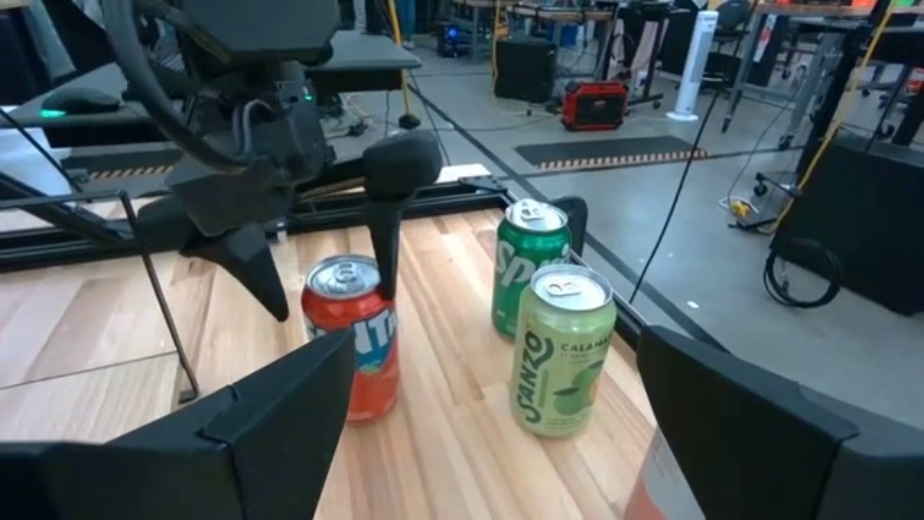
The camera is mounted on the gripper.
If the red can @ (344, 304) rolls and bumps the green can @ (566, 305), does the green can @ (566, 305) get pushed right or left as the camera sees it?
right
After rotating this photo by 360 degrees, is the green can @ (566, 305) to the left or right of the red can @ (344, 304)?
right
